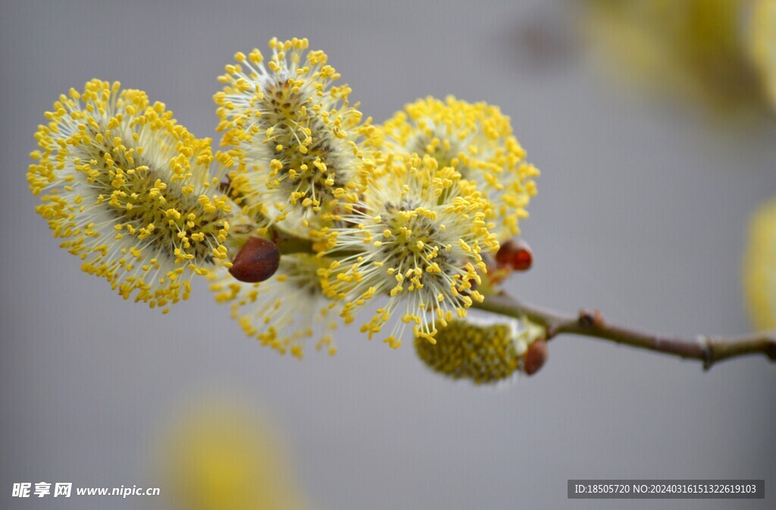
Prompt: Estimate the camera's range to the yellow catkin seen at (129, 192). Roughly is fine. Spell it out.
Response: Fifteen centimetres

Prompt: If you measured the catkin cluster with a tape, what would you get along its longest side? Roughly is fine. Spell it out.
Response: Seven centimetres

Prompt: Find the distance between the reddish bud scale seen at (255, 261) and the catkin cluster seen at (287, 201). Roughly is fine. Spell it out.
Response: One centimetre

